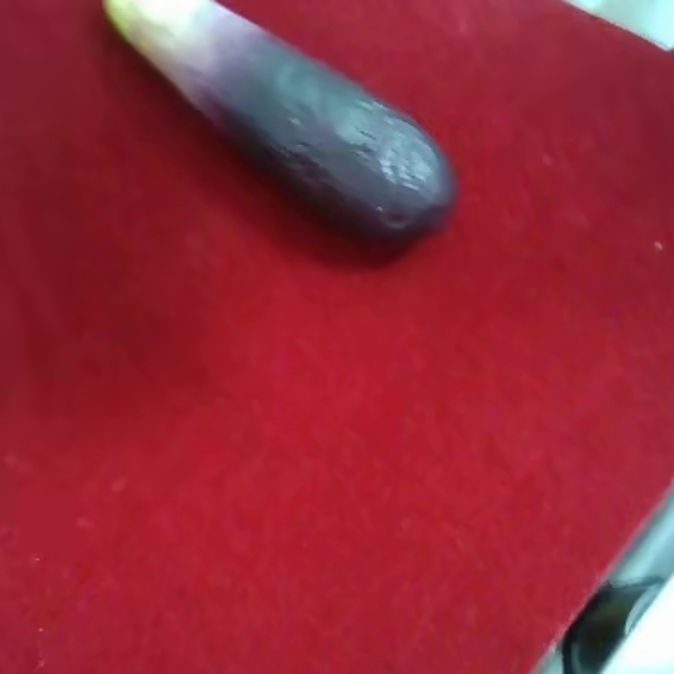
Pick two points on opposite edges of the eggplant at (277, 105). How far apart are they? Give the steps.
Actual span ≈ 3.8 cm
Opposite edges: (245, 149), (311, 59)
Span in the image = √((311 − 245)² + (149 − 59)²) = 112 px
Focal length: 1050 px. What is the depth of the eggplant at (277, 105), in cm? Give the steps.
Distance = focal length × actual span / span in the image = 1050 × 3.8 / 112 = 35.6 cm
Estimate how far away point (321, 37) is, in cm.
41.2
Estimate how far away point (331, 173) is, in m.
0.361
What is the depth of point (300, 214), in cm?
39.3
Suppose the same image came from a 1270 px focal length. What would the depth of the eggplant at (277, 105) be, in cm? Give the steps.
Distance = focal length × actual span / span in the image = 1270 × 3.8 / 112 = 43.1 cm
